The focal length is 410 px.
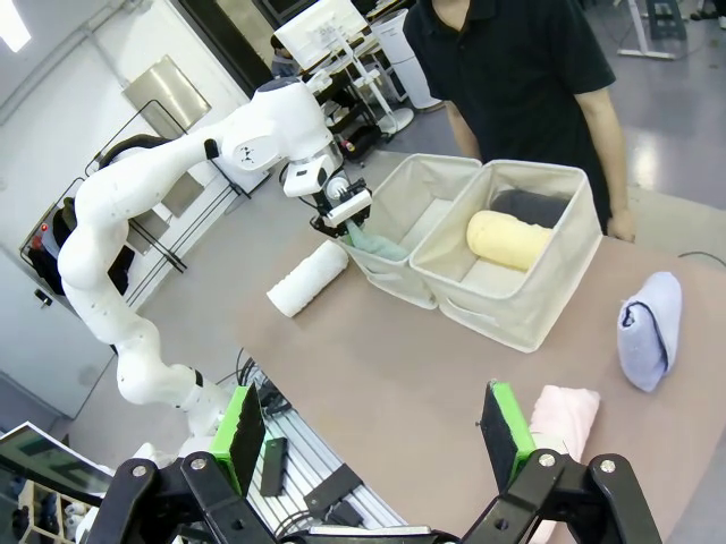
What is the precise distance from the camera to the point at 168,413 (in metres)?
2.62

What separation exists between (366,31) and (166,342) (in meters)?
3.11

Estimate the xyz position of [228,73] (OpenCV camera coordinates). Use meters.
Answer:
(-1.417, -2.201, 3.808)

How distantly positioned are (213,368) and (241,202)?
2.17 metres

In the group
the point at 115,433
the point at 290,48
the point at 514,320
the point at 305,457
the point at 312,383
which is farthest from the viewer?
the point at 115,433

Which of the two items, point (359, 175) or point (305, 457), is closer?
point (305, 457)

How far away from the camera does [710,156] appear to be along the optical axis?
1.51 m

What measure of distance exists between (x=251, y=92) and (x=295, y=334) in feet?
12.45

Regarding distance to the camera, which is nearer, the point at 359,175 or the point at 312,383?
the point at 312,383

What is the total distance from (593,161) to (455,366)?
540 millimetres

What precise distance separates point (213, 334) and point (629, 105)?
3200 mm

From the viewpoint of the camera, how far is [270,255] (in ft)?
10.10

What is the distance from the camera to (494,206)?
767mm

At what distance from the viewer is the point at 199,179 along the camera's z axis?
3958 millimetres

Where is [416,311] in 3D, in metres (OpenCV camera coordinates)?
(0.105, 0.056, 0.807)

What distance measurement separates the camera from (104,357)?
3.75m

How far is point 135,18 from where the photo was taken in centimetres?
302.9

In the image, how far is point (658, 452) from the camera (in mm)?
412

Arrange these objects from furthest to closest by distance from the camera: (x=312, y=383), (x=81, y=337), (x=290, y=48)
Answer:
(x=81, y=337) → (x=290, y=48) → (x=312, y=383)

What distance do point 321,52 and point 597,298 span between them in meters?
2.91

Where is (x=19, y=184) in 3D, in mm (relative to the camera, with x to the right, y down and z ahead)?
(-3273, -937, 2874)

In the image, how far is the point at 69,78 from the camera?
2874 millimetres
